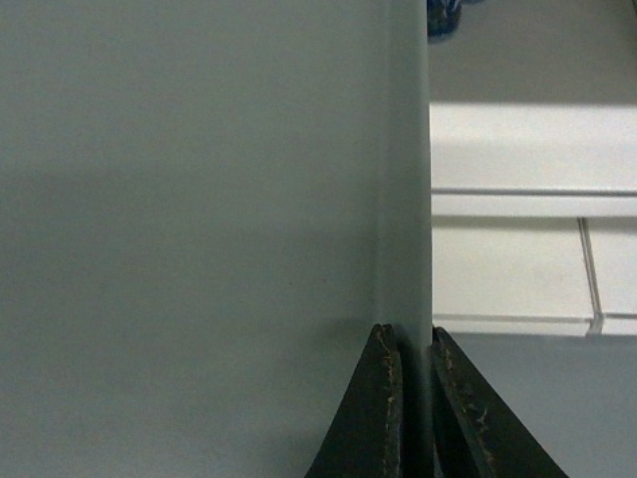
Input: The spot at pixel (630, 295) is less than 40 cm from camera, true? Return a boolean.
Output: False
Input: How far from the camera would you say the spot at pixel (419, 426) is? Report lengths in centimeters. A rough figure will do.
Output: ~9 cm.
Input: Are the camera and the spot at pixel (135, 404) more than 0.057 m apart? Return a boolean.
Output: True
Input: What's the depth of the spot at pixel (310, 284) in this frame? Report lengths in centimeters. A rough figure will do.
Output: ~11 cm.
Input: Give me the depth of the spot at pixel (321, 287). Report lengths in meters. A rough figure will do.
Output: ~0.11 m.
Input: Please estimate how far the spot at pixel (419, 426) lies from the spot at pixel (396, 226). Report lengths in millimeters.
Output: ~40 mm.
